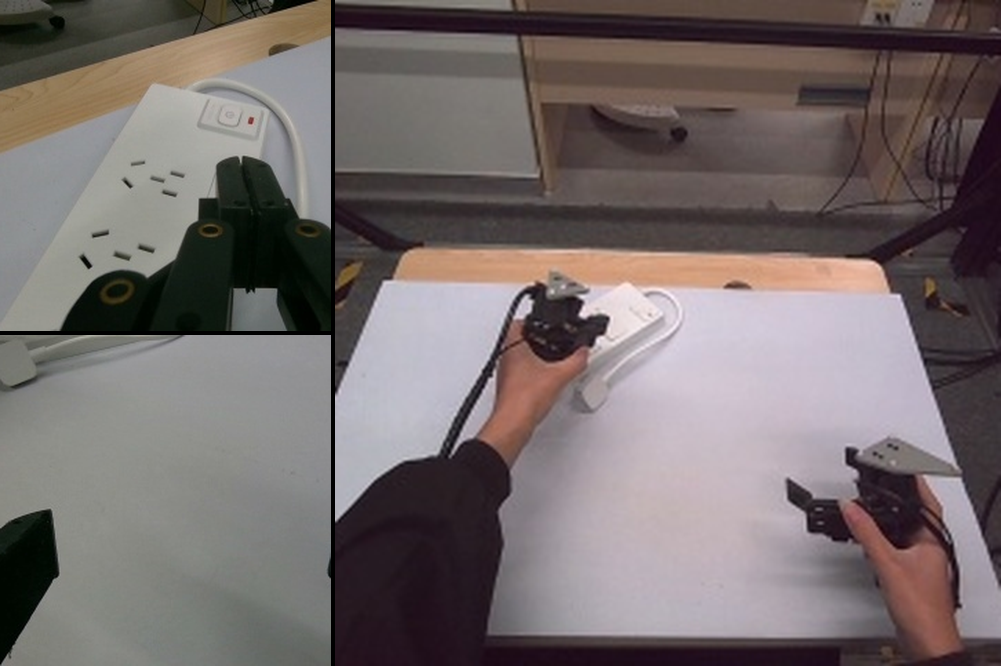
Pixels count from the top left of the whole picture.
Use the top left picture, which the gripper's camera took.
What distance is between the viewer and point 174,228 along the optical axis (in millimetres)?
145

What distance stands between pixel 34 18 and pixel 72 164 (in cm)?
155.7

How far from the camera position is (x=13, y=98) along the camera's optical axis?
0.283 metres

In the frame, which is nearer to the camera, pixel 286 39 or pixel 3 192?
pixel 3 192

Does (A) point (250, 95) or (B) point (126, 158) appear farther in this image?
(A) point (250, 95)

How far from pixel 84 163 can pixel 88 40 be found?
4.768 ft

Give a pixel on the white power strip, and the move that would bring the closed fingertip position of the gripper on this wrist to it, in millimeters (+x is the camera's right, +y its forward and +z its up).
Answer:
[145, 207], offset (-36, 43, -14)

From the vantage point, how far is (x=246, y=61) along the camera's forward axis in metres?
0.307

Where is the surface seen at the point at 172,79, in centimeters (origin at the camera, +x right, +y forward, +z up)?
(0.8, 29.3, 8.4)

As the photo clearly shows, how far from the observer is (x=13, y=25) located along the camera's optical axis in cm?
159.9

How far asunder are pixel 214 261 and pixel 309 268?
0.019 m

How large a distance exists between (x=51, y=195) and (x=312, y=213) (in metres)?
0.159

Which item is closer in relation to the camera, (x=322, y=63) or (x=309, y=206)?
(x=309, y=206)

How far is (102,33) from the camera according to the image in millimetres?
1534

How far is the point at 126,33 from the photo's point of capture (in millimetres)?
1528

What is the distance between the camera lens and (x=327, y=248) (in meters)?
0.061

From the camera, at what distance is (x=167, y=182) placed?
162mm

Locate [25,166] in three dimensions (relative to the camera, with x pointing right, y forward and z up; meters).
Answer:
(-0.089, 0.209, 0.000)
